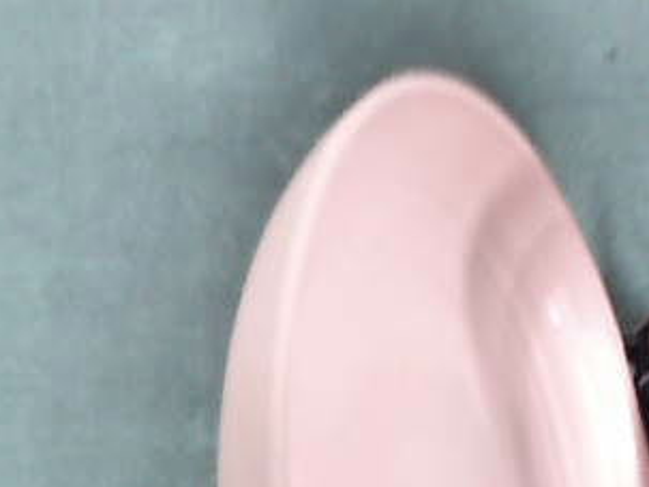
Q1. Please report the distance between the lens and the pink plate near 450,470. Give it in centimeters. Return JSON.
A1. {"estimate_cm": 24.1}

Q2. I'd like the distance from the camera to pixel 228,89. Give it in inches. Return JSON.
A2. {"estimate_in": 13.9}

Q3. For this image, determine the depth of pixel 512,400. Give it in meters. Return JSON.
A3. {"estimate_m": 0.273}

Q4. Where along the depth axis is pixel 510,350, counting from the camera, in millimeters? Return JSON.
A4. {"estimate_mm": 276}

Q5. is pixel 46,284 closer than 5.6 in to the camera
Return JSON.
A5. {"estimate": false}

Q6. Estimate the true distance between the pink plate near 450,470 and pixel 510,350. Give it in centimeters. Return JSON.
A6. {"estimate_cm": 4.9}

